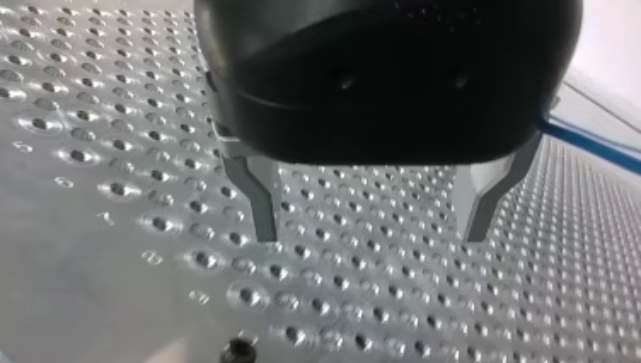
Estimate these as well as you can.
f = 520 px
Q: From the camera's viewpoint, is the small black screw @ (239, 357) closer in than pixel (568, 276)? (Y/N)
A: Y
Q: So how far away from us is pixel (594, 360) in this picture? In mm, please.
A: Approximately 256mm.
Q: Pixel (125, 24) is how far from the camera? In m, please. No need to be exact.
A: I'd say 0.30m.
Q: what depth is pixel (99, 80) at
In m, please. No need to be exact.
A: It's about 0.24m away.
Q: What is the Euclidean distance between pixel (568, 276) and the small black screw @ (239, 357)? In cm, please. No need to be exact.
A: approx 26cm
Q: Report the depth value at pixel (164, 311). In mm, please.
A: It's 152mm away.
